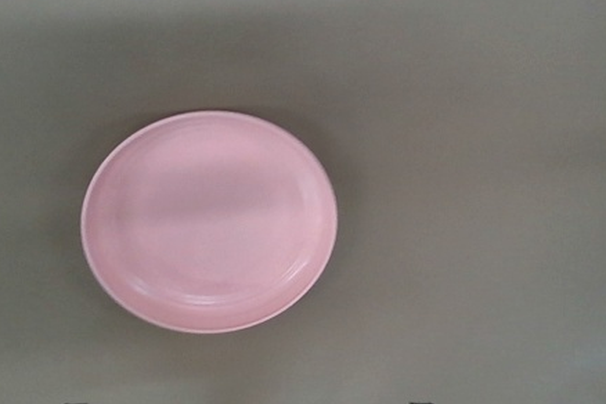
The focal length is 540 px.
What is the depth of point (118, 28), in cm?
36.1
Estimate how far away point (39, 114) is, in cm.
37.9
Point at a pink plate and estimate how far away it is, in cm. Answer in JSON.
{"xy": [208, 216], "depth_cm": 43.7}
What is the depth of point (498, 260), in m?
0.508
